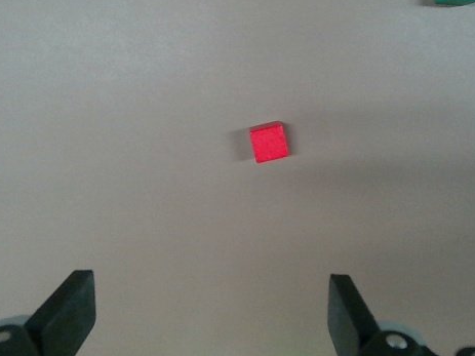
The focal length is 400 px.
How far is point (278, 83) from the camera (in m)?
0.62
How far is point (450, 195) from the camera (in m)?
0.66
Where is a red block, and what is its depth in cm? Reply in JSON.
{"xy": [267, 137], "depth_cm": 59.3}
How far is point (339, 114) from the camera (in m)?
0.63
